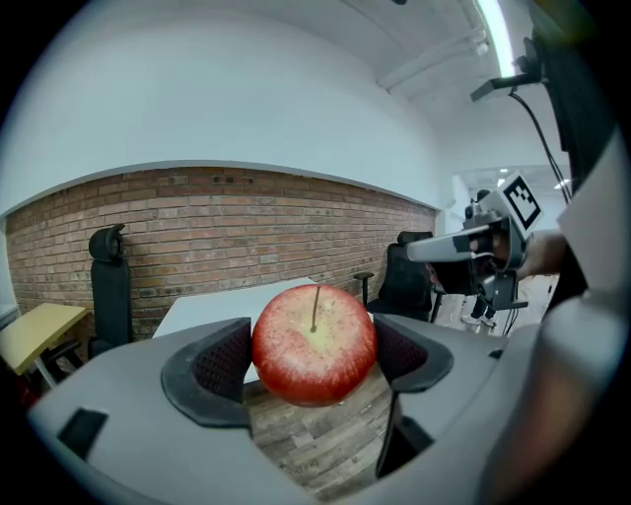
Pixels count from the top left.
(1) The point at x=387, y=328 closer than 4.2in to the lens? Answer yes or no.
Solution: yes
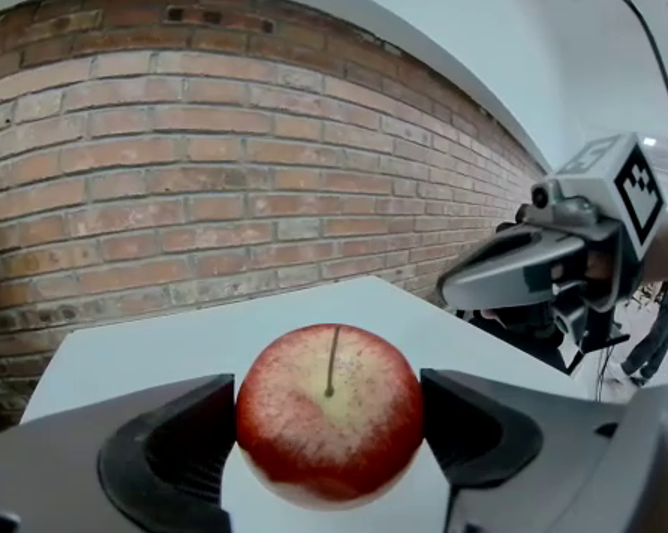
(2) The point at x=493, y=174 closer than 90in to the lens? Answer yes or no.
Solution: yes
